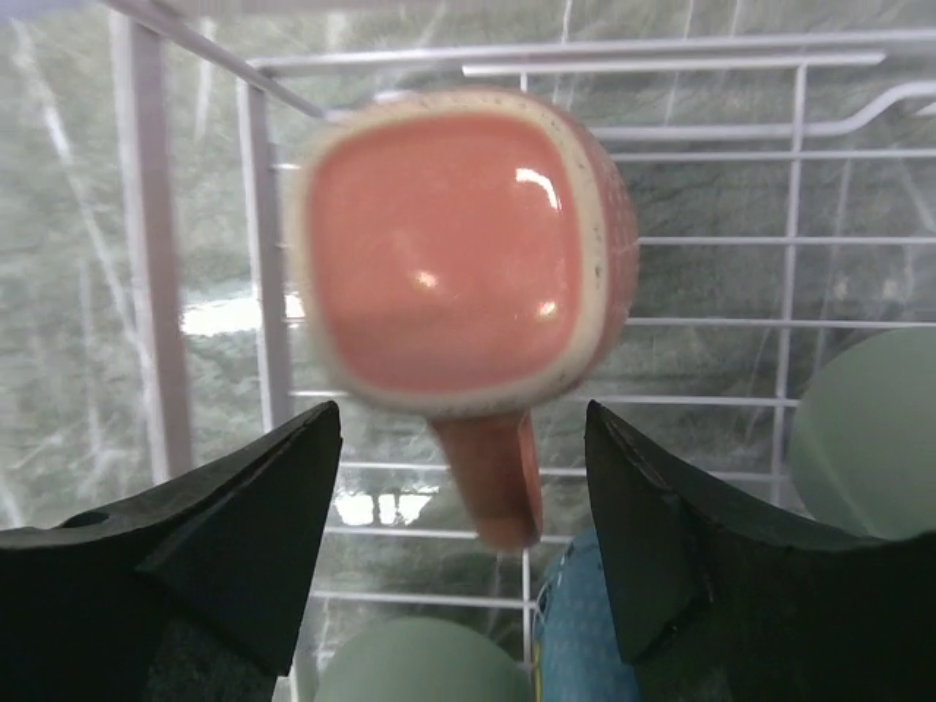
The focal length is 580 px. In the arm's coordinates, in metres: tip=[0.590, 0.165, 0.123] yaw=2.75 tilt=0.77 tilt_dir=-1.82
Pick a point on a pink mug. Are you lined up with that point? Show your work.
Pink mug: pixel (462, 225)
Going straight down, the gripper lands at: (499, 365)
Gap right in the image ≈ 0.011 m (measured parallel to the ground, though from here the point appears left of the landing spot)
Gap up in the image ≈ 0.045 m
Image right, in the arm's axes = (cos(yaw), sin(yaw)) = (cos(2.75), sin(2.75)) = (-0.924, 0.382)
Image up, in the arm's axes = (-sin(yaw), cos(yaw)) = (-0.382, -0.924)
Move = gap right × image right + gap up × image up = 0.011 × (-0.924, 0.382) + 0.045 × (-0.382, -0.924) = (-0.027, -0.037) m
Goal = tip + move = (0.590, 0.165) + (-0.027, -0.037) = (0.563, 0.128) m
Length of the move = √((-0.027)² + (-0.037)²) = 0.046 m
Lined up (within 0.02 m)? 0.046 ≥ 0.02, so no
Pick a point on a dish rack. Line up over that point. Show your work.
Dish rack: pixel (805, 139)
Going straight down, the gripper lands at: (499, 365)
Gap right in the image ≈ 0.115 m
Gap up in the image ≈ 0.089 m
Image right, in the arm's axes = (cos(yaw), sin(yaw)) = (cos(2.75), sin(2.75)) = (-0.924, 0.382)
Image up, in the arm's axes = (-sin(yaw), cos(yaw)) = (-0.382, -0.924)
Move = gap right × image right + gap up × image up = 0.115 × (-0.924, 0.382) + 0.089 × (-0.382, -0.924) = (-0.140, -0.038) m
Goal = tip + move = (0.590, 0.165) + (-0.140, -0.038) = (0.450, 0.127) m
Length of the move = √((-0.140)² + (-0.038)²) = 0.145 m
Lined up before the move (within 0.02 m)? 0.145 ≥ 0.02, so no
